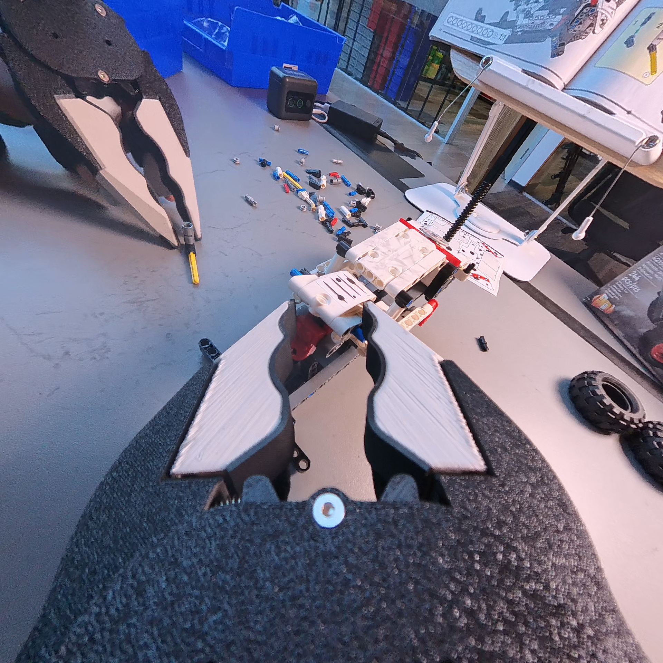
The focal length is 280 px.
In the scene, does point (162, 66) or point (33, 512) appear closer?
point (33, 512)

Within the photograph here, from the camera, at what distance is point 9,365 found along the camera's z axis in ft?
0.493

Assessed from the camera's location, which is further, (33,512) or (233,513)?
(33,512)

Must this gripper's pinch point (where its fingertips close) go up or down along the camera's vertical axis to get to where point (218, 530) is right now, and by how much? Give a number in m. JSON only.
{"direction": "down", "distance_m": 0.049}

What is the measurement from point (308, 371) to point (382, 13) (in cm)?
570.7

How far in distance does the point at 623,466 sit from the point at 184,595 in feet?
1.088

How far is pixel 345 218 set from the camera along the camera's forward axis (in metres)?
0.336

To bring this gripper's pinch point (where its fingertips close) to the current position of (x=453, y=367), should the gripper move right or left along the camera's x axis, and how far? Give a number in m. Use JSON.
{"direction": "right", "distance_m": 0.040}

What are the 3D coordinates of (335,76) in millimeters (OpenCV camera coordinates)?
(63, -3740, 4085)

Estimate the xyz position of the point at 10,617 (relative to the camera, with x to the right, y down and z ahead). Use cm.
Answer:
(-11.8, 10.5, 10.2)

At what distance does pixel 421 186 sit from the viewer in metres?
0.486

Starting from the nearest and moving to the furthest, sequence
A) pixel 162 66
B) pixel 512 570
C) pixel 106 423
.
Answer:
1. pixel 512 570
2. pixel 106 423
3. pixel 162 66

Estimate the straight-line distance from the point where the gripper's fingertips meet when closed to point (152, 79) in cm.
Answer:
22.9

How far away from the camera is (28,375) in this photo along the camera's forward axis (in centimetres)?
15.0

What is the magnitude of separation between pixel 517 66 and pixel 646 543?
1.494 feet

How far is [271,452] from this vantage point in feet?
0.226

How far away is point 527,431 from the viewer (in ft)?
0.734

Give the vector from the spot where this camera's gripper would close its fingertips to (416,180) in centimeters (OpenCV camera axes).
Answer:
(15.1, -25.6, 34.4)

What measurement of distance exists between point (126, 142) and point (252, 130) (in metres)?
0.258

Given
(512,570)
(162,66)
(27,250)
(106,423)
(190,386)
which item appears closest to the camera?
(512,570)

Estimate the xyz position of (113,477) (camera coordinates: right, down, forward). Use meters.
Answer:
(-0.048, 0.032, 0.062)

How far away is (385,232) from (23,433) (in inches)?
8.66

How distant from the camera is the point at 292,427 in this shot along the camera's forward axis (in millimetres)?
82

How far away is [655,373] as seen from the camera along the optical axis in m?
0.321

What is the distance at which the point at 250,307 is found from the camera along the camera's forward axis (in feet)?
0.725

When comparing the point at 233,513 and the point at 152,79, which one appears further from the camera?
the point at 152,79

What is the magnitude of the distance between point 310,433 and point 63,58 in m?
0.278
